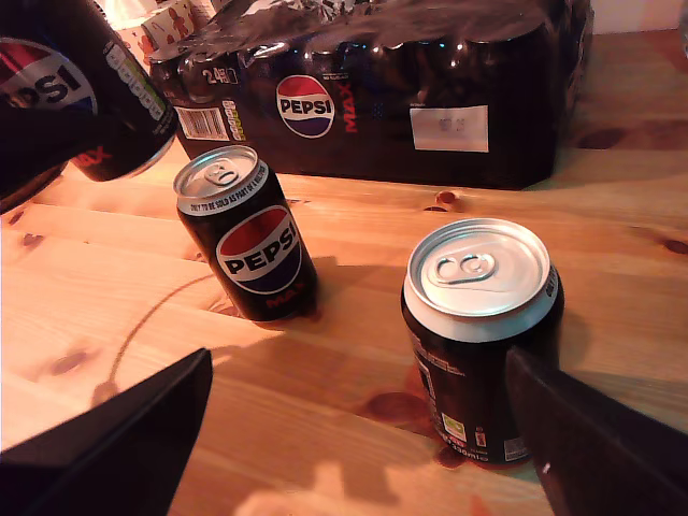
- What distance separates the surface at (470,253) from the camera, in millimeters?
- 196 mm
- How long would a straight line from the surface at (33,224) to the surface at (668,225) be, in millimeters?
- 610 mm
- how much deeper in the frame is the surface at (400,140) than the surface at (668,225)
Use millimeters.
- 76 mm
- For this image, determine the depth of the surface at (344,43). Use millimeters.
- 385 mm
- Using depth, how far is the surface at (470,253) from the surface at (344,43), in millimeters?
- 259 mm
- How far into the scene is the surface at (33,224), counting from the camera, in millimeters?
- 548 mm
